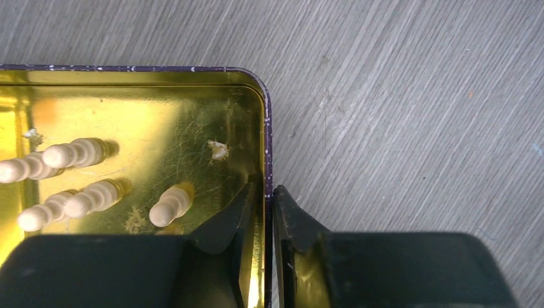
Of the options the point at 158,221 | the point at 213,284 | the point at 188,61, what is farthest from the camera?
the point at 188,61

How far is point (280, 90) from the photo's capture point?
0.157 meters

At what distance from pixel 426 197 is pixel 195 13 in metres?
0.171

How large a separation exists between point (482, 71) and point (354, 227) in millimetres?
117

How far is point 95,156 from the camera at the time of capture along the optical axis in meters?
0.150

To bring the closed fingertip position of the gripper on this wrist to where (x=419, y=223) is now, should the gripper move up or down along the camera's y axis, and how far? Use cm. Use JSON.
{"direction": "down", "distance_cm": 2.2}

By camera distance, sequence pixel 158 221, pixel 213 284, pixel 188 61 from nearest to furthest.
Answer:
pixel 213 284 < pixel 158 221 < pixel 188 61

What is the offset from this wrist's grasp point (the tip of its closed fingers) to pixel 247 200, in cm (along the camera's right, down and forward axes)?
(-0.6, 0.0, -3.3)

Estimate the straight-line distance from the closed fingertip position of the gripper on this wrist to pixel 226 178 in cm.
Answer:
2.5

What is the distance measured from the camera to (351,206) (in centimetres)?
16.6

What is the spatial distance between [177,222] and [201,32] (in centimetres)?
11.0

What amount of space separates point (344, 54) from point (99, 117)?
143 mm

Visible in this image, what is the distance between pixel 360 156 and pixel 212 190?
0.089m

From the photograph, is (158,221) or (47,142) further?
(47,142)

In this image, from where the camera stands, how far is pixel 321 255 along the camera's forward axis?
40 millimetres

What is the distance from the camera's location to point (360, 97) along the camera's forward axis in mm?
159

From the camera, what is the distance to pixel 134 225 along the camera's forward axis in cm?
16.3

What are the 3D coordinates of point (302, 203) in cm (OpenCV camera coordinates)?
(2.0, 2.7, 16.5)

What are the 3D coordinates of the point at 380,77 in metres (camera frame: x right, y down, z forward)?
(0.064, -0.045, 0.158)

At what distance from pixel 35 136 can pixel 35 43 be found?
5.1cm

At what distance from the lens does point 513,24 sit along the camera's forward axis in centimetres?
15.6

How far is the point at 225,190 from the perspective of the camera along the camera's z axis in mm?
162

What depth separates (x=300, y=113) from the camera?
0.521 feet

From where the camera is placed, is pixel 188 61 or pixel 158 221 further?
pixel 188 61

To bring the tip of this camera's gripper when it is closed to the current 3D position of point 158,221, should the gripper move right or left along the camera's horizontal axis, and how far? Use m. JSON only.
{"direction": "left", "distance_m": 0.050}

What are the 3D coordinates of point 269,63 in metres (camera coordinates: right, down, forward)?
(0.000, -0.053, 0.155)
